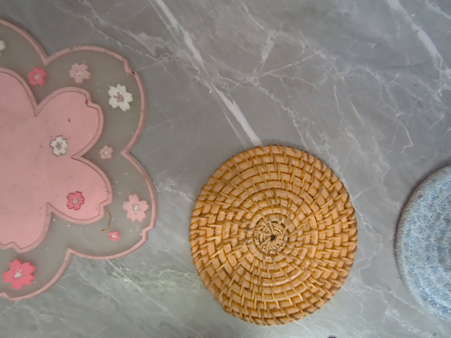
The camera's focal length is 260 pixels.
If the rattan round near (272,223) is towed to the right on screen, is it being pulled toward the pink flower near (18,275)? no
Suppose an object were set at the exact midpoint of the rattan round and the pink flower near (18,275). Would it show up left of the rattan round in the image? yes
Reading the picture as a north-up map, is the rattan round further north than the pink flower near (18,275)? yes
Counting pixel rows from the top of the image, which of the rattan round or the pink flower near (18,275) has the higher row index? the pink flower
